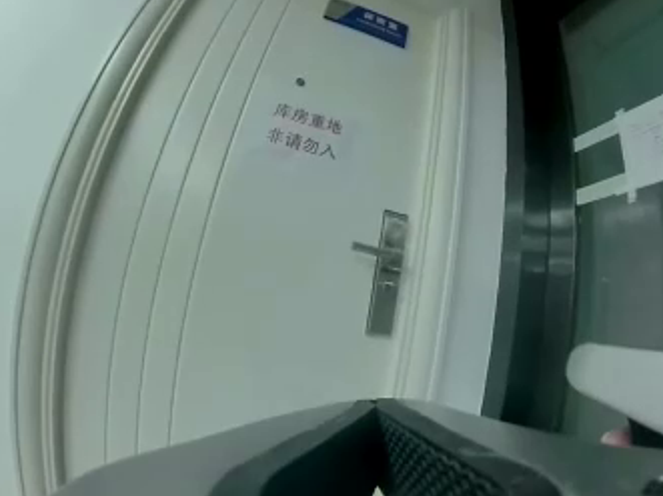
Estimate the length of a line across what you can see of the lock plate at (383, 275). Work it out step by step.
Physical size ≈ 32.7 cm
Opposite edges: (367, 332), (384, 213)
Apparent size = √((384 - 367)² + (332 - 213)²) = 120 px
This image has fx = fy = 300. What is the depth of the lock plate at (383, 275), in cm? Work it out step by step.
Depth = focal length × physical size / apparent size = 300 × 32.7 / 120 = 81.8 cm
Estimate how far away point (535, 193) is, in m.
0.88
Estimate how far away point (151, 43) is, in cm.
62.1
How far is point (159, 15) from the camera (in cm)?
62.2
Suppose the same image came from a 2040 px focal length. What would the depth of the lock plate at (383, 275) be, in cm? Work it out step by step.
Depth = focal length × physical size / apparent size = 2040 × 32.7 / 120 = 555.9 cm
